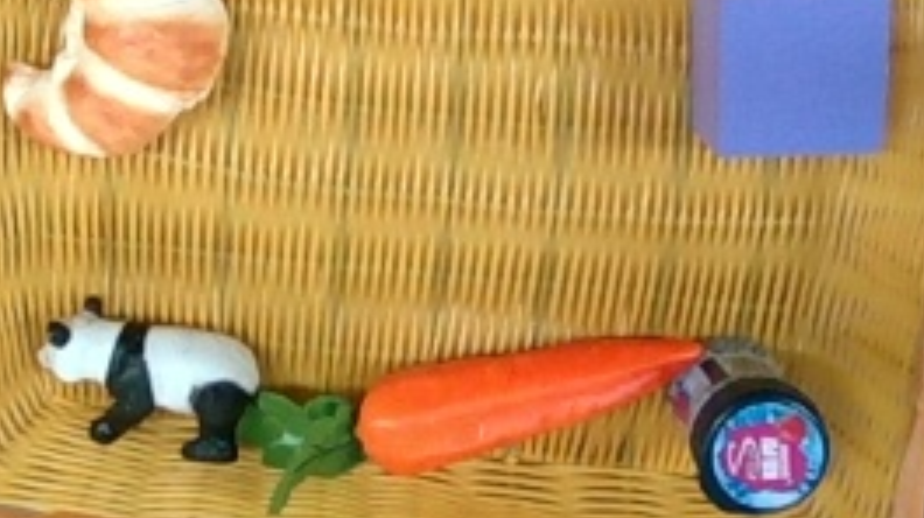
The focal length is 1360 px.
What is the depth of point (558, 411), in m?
0.551
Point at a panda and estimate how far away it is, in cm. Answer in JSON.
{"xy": [155, 376], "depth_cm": 54.6}
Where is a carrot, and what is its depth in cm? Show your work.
Location: (512, 404)
Opposite edges: (357, 435), (704, 348)
Size in pixels = √((704 - 357)² + (435 - 348)²) = 358 px
Actual size ≈ 14.4 cm
Depth = focal length × actual size / size in pixels = 1360 × 14.4 / 358 = 54.7 cm
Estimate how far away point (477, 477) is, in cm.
57.8
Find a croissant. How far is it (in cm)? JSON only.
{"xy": [120, 33], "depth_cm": 50.0}
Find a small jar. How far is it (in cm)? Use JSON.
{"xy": [764, 439], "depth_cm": 49.1}
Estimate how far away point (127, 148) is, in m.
0.526
